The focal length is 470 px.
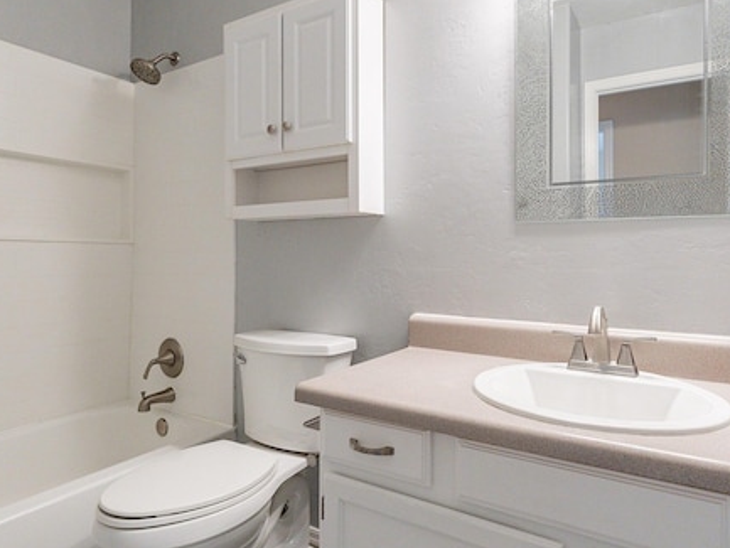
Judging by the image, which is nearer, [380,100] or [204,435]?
[380,100]

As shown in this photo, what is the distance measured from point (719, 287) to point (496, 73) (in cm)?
81

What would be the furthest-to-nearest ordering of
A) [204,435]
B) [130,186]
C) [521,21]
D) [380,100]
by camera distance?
[130,186]
[204,435]
[380,100]
[521,21]

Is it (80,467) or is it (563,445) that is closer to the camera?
(563,445)

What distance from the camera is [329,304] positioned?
171 centimetres

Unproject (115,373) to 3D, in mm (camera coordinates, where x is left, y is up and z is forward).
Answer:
(1217, -484, 2340)

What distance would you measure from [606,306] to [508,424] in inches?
23.0

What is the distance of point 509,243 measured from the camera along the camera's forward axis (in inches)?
52.4

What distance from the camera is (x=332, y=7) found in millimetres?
1450

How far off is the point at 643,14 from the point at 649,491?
111cm

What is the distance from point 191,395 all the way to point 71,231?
3.09ft

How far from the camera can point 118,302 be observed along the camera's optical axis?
2.35 metres

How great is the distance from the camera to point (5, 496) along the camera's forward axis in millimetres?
1897

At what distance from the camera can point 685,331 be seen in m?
1.11

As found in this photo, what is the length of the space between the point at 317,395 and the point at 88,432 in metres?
1.68

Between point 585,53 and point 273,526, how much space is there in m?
1.74

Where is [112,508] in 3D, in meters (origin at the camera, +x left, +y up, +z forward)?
(0.60, -0.56, 1.16)

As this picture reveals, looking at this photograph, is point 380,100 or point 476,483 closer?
point 476,483

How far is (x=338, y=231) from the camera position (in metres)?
1.69

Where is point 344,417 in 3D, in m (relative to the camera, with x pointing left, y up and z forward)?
(0.04, -0.31, 1.02)

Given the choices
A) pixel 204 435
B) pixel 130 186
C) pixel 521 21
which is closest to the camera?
pixel 521 21

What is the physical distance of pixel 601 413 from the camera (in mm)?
1075

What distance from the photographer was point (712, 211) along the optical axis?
1.06 metres
